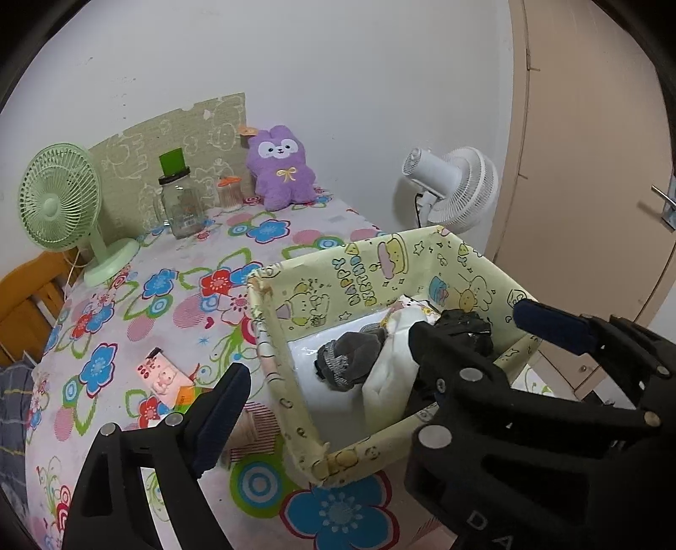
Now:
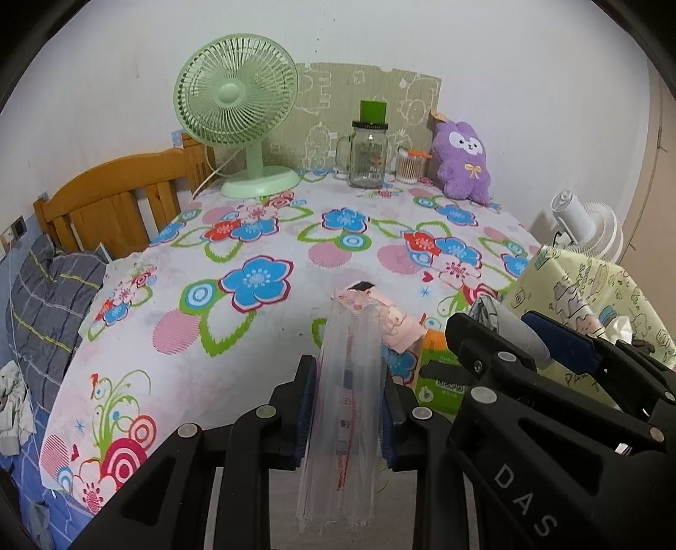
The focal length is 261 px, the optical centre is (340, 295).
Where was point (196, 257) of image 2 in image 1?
[67, 357]
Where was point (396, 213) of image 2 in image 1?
[205, 255]
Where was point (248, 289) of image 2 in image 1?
[93, 378]
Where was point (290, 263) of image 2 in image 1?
[115, 345]
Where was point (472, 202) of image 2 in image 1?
[296, 205]
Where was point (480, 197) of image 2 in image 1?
[302, 197]
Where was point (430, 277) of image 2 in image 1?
[211, 322]
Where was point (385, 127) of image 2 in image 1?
[187, 172]
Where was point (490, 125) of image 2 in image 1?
[309, 116]
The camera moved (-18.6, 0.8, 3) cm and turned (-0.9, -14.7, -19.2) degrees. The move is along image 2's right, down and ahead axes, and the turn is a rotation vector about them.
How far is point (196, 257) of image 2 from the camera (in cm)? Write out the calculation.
In image 1: (67, 357)
Lens distortion: too large to triangulate
Depth ≈ 30.9 cm
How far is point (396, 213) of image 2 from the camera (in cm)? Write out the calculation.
In image 1: (205, 255)
Lens distortion: too large to triangulate
Depth ≈ 42.0 cm
